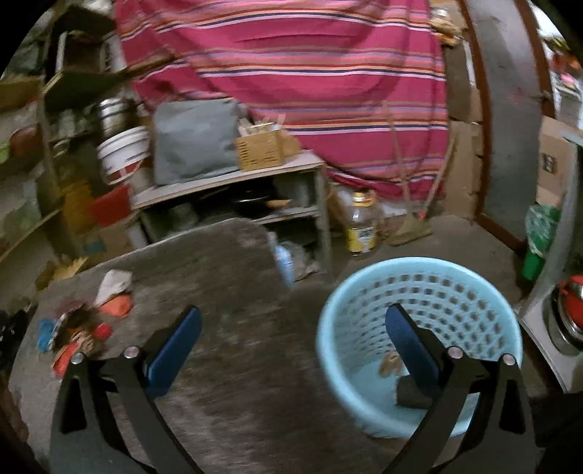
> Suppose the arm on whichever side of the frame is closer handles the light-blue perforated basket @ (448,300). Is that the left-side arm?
No
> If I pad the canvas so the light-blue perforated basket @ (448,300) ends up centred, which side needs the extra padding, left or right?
Right
